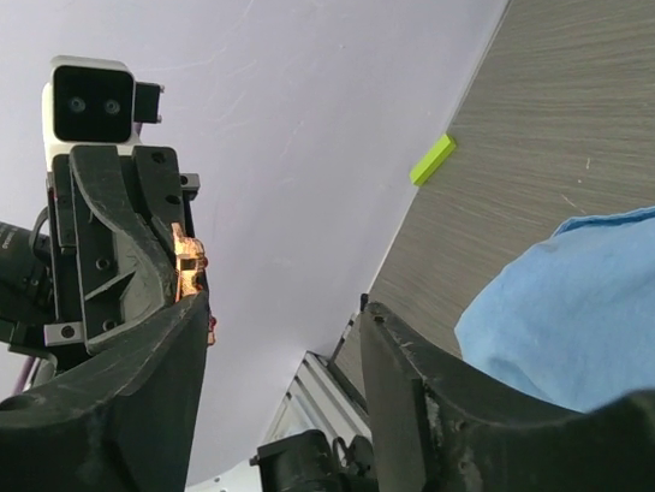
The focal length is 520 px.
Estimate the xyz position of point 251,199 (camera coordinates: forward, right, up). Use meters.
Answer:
(0.707, -0.105, 0.064)

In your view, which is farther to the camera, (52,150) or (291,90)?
(291,90)

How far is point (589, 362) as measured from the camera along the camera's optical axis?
24.9 cm

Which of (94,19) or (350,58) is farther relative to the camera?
(350,58)

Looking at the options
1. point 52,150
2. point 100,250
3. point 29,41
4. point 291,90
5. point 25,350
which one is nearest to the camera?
point 100,250

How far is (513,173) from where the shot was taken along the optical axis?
572mm

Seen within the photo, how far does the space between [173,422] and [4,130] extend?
61.6 centimetres

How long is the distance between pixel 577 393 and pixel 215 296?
1.812 feet

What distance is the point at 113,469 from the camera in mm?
70

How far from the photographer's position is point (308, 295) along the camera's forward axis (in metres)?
0.775

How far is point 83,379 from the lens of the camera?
86mm

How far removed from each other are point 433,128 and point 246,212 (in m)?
0.290

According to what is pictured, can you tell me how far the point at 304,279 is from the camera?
0.766 metres

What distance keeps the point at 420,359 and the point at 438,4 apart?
0.732 metres

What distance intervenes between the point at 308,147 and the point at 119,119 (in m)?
0.449

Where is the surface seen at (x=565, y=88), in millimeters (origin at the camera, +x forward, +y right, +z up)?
(554, 244, 162)

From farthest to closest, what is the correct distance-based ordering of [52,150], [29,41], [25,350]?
1. [29,41]
2. [25,350]
3. [52,150]

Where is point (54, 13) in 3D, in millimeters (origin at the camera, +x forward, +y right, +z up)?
(573, -312, 265)

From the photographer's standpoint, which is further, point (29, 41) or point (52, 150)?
point (29, 41)

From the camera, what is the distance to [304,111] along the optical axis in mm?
701

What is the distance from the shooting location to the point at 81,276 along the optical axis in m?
0.232

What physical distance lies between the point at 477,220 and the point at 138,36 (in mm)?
451

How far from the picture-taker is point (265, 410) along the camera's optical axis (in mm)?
802
